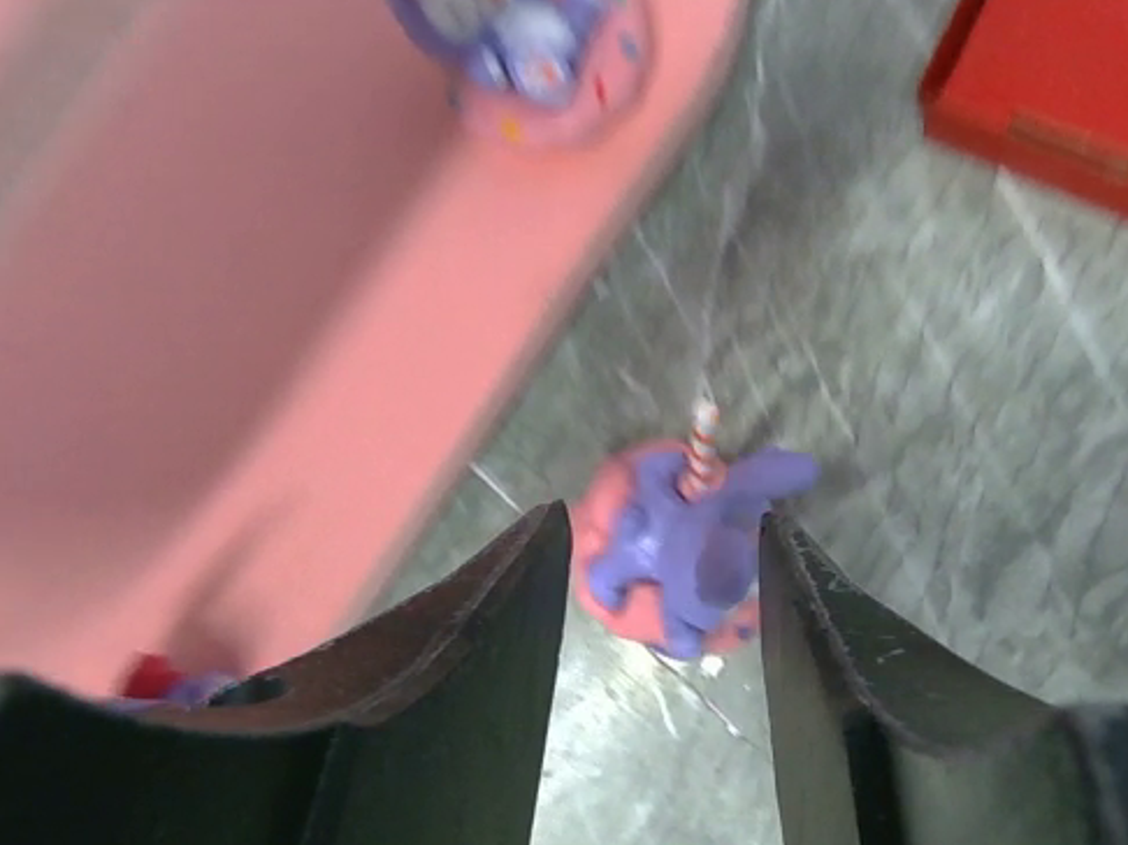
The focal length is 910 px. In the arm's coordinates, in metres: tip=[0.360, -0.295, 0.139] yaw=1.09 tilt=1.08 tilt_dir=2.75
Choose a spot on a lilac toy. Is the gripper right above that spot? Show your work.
Lilac toy: pixel (692, 549)
Going straight down, the gripper lands at: (730, 555)
Error right in the picture ≈ -0.009 m
Error up in the picture ≈ 0.001 m
Picture right, in the arm's axes = (cos(yaw), sin(yaw)) = (cos(1.09), sin(1.09)) = (0.462, 0.887)
Picture up, in the arm's axes = (-sin(yaw), cos(yaw)) = (-0.887, 0.462)
Move = error right * picture right + error up * picture up = -0.009 * (0.462, 0.887) + 0.001 * (-0.887, 0.462) = (-0.005, -0.008) m
New position = tip + move = (0.360, -0.295) + (-0.005, -0.008) = (0.355, -0.303) m
Length of the move = sqrt((-0.005)^2 + (-0.008)^2) = 0.009 m
Lined up (within 0.02 m)? 0.009 < 0.02, so yes
